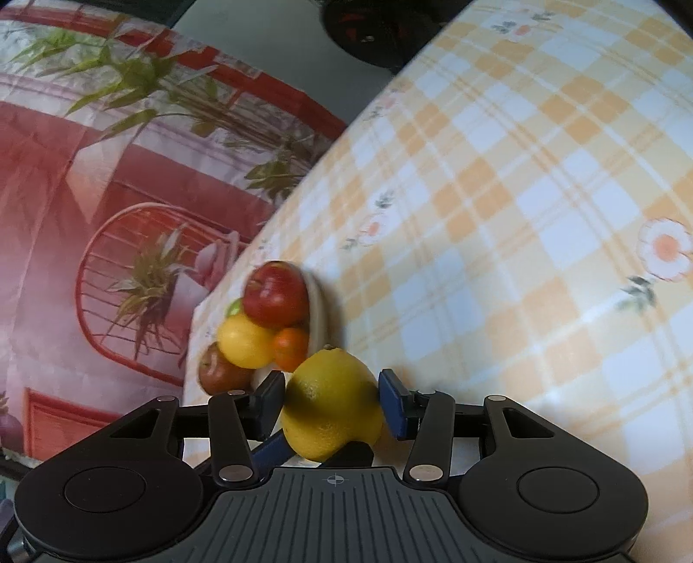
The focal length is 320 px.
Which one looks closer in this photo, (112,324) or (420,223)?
(420,223)

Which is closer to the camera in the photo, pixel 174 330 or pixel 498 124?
pixel 498 124

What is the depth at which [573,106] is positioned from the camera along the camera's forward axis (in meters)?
0.127

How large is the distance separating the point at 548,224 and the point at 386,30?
3.860ft

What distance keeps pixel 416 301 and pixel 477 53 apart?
0.778 feet

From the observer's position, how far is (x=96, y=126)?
545 millimetres

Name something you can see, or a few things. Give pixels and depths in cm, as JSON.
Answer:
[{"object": "red patterned curtain", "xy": [86, 195], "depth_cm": 56.4}, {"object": "bowl", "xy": [318, 303], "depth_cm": 25.5}]

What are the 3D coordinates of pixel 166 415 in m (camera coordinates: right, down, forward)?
(-0.043, 0.030, 0.074)

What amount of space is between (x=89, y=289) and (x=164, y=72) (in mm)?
596

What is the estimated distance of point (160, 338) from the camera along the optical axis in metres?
0.707

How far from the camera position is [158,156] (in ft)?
2.157

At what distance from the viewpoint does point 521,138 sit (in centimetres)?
15.8

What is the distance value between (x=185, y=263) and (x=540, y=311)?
760 millimetres

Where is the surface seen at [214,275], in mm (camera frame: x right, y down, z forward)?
(-295, -69, 774)

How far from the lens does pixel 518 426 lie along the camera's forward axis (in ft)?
0.239

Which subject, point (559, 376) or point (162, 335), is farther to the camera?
point (162, 335)

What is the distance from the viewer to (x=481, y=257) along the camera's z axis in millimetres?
169

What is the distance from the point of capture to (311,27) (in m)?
1.033
